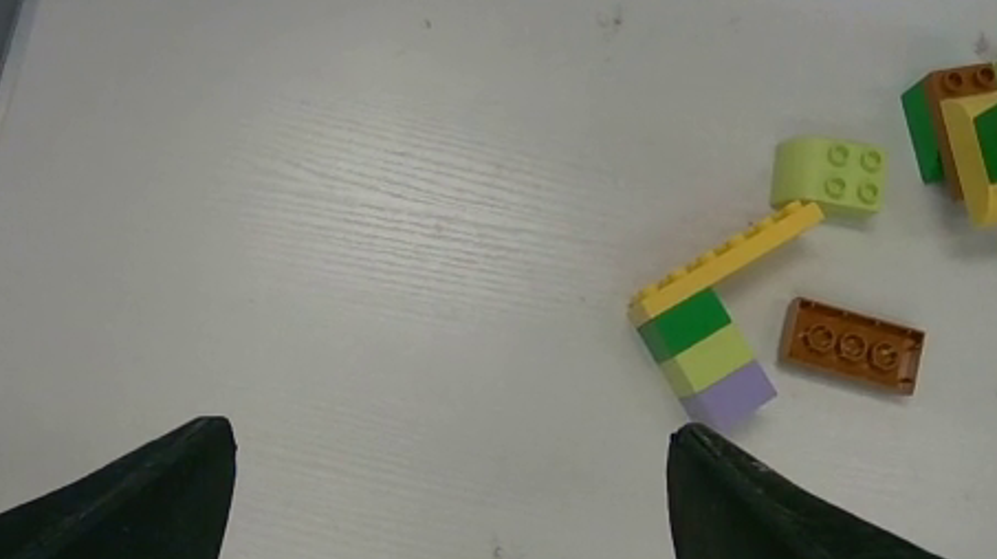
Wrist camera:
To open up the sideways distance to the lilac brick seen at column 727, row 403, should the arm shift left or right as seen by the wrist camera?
left

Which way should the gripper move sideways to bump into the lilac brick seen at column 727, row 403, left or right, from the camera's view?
right

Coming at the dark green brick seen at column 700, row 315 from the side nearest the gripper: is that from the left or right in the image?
left

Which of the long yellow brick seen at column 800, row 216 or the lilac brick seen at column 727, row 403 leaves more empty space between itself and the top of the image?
the lilac brick

